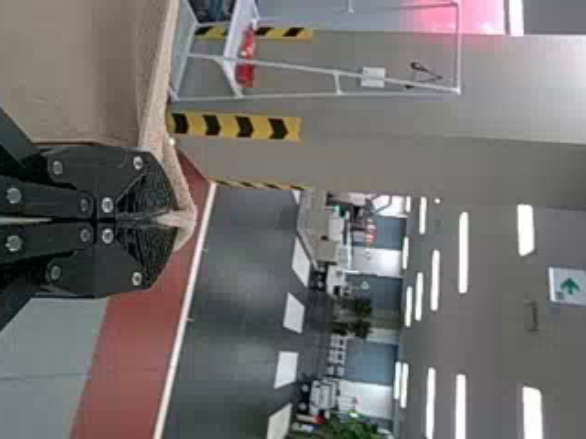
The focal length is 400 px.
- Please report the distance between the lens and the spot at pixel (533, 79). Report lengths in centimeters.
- About 197.0 cm.
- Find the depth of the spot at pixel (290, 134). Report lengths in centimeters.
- About 213.8 cm.
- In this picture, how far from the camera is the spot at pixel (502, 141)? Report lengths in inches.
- About 74.8 in.
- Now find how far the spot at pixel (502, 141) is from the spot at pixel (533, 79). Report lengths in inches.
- About 15.8 in.
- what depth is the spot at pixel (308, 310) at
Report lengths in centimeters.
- About 871.2 cm.
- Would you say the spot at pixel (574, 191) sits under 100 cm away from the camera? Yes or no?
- No.
